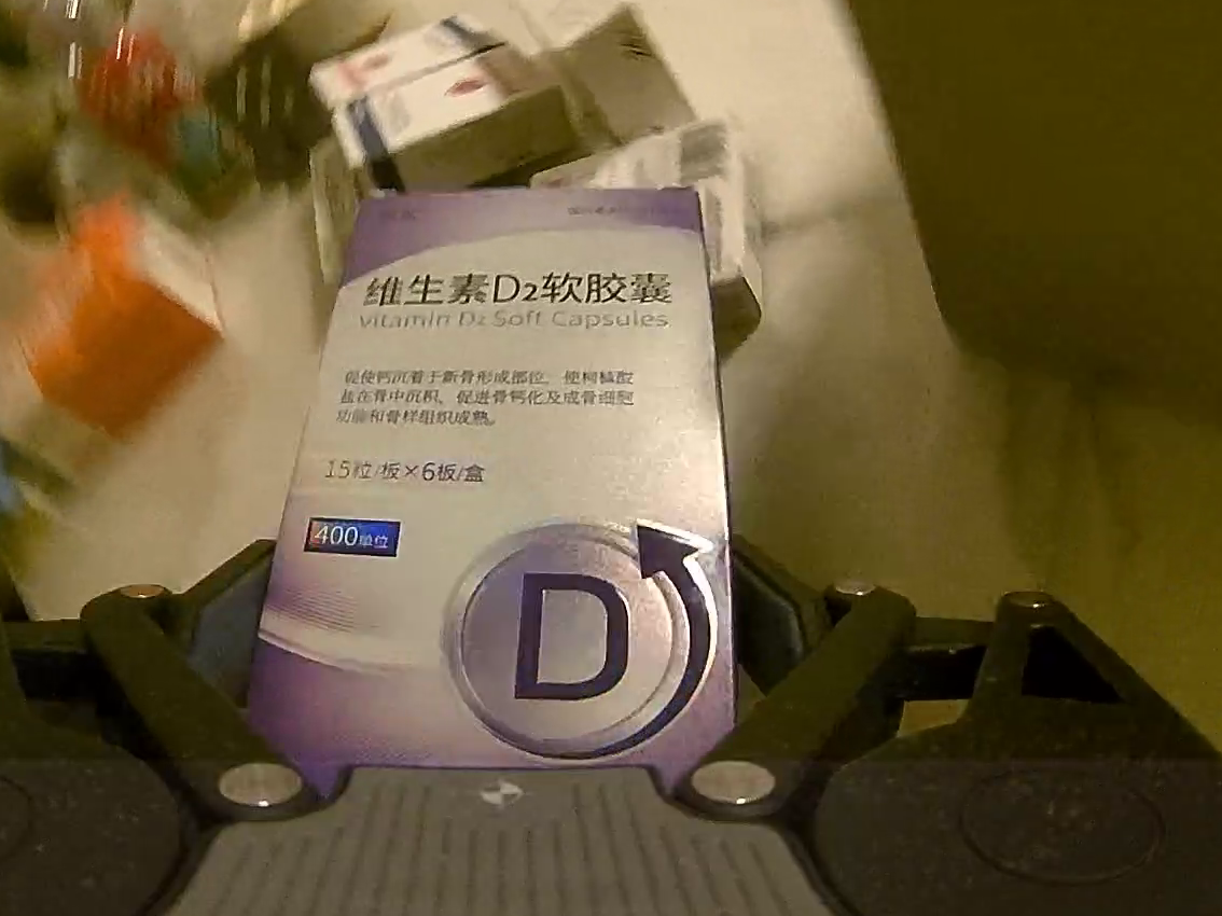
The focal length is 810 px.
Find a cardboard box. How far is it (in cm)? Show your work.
Pixel: (500, 579)
Opposite edges: (290, 493), (724, 481)
Size in the image = √((724 − 290)² + (493 − 481)²) = 434 px
True size ≈ 6.1 cm
Distance = focal length × true size ÷ size in the image = 810 × 6.1 ÷ 434 = 11.4 cm
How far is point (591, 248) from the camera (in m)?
0.13
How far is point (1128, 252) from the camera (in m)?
0.12
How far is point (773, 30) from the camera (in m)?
0.29
